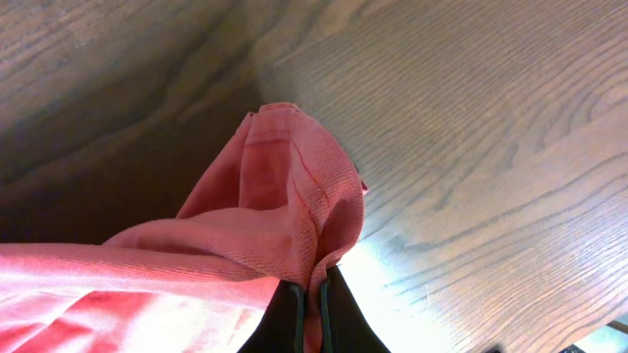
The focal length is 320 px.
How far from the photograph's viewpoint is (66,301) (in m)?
0.22

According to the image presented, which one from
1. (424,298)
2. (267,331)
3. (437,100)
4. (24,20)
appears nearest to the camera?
(267,331)

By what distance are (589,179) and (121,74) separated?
43.0 centimetres

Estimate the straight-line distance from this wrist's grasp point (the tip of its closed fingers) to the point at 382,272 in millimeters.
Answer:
227

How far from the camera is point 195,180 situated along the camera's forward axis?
0.25 m

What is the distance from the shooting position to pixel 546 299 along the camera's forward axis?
1.172 feet

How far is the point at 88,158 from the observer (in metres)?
0.23

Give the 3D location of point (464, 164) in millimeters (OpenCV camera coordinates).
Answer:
(138, -10, 286)

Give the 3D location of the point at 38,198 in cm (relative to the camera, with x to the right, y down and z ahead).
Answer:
(-19.8, 1.7, 22.9)

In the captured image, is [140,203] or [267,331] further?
[140,203]

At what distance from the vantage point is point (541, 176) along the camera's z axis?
1.001 feet

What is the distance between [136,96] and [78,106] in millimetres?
39

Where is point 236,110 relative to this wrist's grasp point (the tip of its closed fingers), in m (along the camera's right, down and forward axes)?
(-0.055, -0.083, 0.142)

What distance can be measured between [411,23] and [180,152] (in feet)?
0.66

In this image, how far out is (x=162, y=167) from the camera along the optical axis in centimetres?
23.9

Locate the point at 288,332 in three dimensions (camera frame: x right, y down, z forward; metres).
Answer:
(-0.004, 0.030, 0.061)

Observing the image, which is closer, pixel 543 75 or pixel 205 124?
pixel 205 124

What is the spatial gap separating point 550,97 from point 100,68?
36.4 cm

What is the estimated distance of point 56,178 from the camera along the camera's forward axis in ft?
0.75

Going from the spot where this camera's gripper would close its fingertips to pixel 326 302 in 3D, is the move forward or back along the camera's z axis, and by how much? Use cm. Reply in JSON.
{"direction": "back", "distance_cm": 2.3}

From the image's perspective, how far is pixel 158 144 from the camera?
23.4 centimetres

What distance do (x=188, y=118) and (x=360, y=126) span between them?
132 mm

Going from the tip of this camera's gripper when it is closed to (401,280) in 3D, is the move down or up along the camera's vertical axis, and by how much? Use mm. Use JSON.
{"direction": "down", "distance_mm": 69}

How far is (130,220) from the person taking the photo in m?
0.25

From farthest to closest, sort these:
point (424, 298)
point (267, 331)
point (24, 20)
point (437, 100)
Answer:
point (424, 298) > point (437, 100) > point (24, 20) > point (267, 331)

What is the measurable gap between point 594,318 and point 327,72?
438 millimetres
